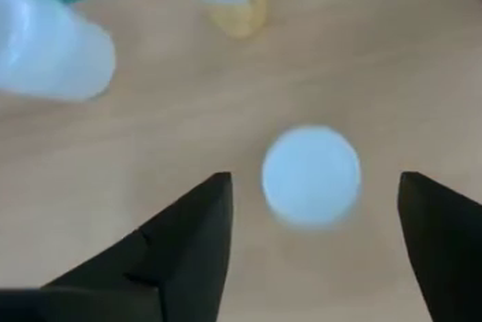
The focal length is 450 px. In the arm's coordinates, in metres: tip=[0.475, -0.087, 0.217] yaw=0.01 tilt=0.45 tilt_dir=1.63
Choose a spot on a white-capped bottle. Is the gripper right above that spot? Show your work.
White-capped bottle: at (310, 174)
Spot straight below the gripper: (328, 195)
Error right in the image ≈ -0.005 m
Error up in the image ≈ 0.005 m
Image right, in the arm's axes = (cos(yaw), sin(yaw)) = (cos(0.01), sin(0.01)) = (1.000, 0.010)
Image up, in the arm's axes = (-sin(yaw), cos(yaw)) = (-0.010, 1.000)
Move = error right × image right + error up × image up = -0.005 × (1.000, 0.010) + 0.005 × (-0.010, 1.000) = (-0.005, 0.005) m
Target = tip + move = (0.475, -0.087) + (-0.005, 0.005) = (0.470, -0.082) m
Distance to move = √((-0.005)² + 0.005²) = 0.007 m
Lined up (within 0.02 m)? 0.007 < 0.02, so yes
